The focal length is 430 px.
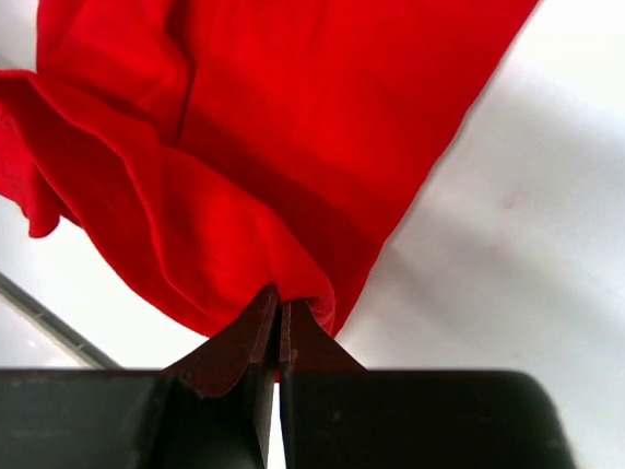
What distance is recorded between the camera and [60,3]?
232 mm

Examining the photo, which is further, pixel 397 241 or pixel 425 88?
pixel 397 241

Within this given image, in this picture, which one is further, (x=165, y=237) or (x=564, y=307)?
(x=564, y=307)

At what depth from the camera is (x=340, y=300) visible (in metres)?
0.224

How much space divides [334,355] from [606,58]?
142 mm

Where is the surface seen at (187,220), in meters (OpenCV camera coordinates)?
(-0.048, -0.005, 0.163)

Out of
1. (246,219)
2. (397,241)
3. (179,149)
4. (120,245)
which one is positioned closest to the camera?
(246,219)

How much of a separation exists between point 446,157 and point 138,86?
0.535 ft

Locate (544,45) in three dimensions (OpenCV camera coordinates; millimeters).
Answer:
(82, -66, 154)

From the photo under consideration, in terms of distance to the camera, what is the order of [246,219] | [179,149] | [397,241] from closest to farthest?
[246,219] < [397,241] < [179,149]

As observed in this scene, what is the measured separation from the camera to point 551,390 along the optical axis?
0.681 feet

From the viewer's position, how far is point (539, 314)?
0.195 meters

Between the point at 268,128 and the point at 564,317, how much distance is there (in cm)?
16.2

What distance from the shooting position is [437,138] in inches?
7.10

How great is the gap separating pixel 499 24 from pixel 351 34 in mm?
56

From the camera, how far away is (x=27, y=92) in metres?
0.179

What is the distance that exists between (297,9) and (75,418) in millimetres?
188

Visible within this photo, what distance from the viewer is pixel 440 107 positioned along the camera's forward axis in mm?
175

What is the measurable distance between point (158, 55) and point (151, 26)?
1.3 centimetres

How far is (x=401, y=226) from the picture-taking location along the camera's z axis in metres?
0.205

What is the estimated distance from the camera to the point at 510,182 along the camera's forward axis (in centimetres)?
17.7

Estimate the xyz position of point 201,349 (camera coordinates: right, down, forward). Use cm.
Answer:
(-2.3, 2.4, 8.8)

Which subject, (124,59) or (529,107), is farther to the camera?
(124,59)
